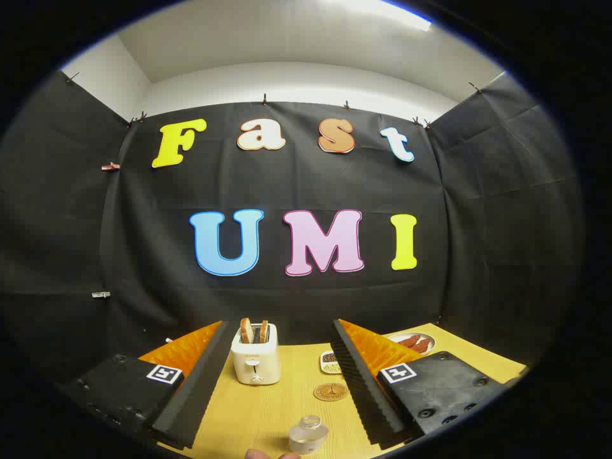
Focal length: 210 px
| Euclidean point column 369, row 194–the round brown coaster located at column 330, row 391 | 92.5cm |
| estimated depth of the small dish located at column 329, row 366 | 53.0cm |
| foreground pick, point column 369, row 194 vs the round brown coaster located at column 330, row 391 | The round brown coaster located at column 330, row 391 |
| measured distance point column 144, row 240 to the small dish located at column 329, row 366 | 92.8cm |
| depth at the white toaster located at column 255, row 361 | 41.2cm |
| point column 459, row 274 distance from point column 139, row 306 | 168.9cm |
| point column 201, row 101 camera range | 94.7cm |
